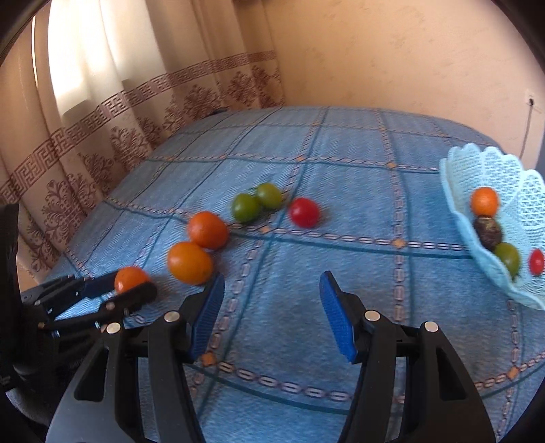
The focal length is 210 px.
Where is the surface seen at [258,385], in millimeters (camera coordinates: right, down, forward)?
(-8, 108, 109)

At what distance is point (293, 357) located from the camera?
12.0 centimetres

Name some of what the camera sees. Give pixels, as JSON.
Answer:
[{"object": "lacy basket", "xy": [525, 211]}]

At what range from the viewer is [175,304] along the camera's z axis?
6.36 inches

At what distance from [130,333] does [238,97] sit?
828mm

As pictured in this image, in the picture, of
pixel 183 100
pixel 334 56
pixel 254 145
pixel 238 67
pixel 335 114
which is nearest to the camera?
pixel 254 145

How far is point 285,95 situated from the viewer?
1.00 meters

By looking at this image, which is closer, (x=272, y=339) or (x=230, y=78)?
(x=272, y=339)

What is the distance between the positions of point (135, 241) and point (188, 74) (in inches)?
22.60

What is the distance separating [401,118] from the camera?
0.35 metres

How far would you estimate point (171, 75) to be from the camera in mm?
487

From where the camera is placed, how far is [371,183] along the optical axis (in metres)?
0.22

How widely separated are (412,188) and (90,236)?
0.47 metres

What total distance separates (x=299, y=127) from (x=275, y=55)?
0.82 metres

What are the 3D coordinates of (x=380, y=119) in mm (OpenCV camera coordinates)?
(230, -217, 352)

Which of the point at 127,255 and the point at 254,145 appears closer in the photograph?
the point at 127,255

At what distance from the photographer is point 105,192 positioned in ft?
1.33

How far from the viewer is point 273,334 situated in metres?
0.13
